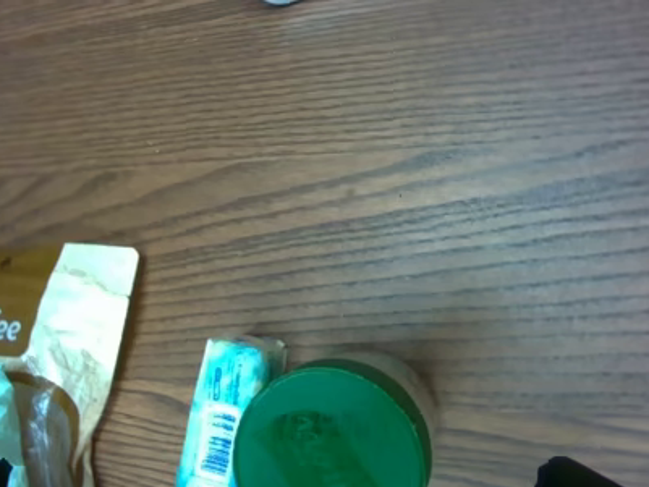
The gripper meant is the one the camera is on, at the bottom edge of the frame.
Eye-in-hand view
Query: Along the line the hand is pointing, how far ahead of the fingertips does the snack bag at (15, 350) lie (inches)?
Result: 6.1
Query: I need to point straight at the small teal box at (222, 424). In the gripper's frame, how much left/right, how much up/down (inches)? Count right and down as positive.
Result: (-1.1, 2.9)
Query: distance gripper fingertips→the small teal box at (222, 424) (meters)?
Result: 0.131
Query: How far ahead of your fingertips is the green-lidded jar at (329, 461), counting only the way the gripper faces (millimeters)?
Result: 61
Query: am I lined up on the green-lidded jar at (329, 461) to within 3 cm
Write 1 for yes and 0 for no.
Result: 0
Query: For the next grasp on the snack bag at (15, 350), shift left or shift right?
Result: left
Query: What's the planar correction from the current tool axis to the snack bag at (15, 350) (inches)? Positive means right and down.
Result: (-5.4, 2.6)
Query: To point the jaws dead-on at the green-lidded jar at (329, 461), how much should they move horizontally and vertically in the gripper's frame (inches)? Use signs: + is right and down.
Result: (0.6, 2.0)
